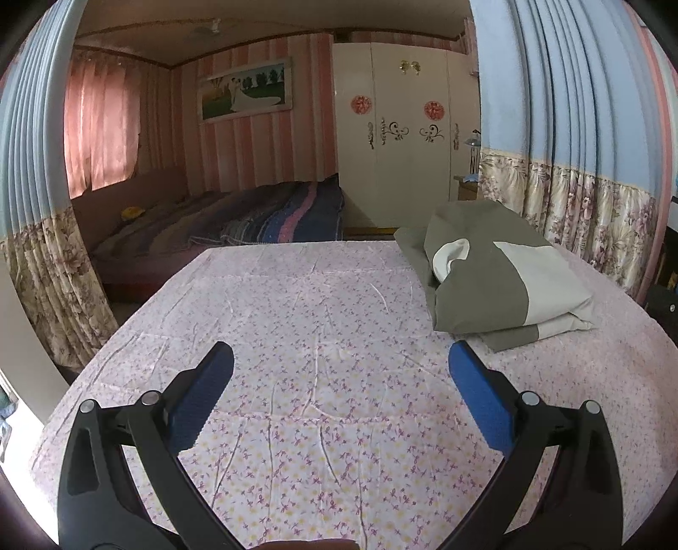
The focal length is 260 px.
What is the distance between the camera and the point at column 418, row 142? 234.7 centimeters
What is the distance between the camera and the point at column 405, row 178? 251.9 centimeters
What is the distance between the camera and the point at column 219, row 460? 16.3 centimeters
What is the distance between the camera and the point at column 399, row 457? 16.9 centimeters
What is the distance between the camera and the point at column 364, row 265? 50.1 centimeters
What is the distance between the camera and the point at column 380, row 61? 198.7 centimeters
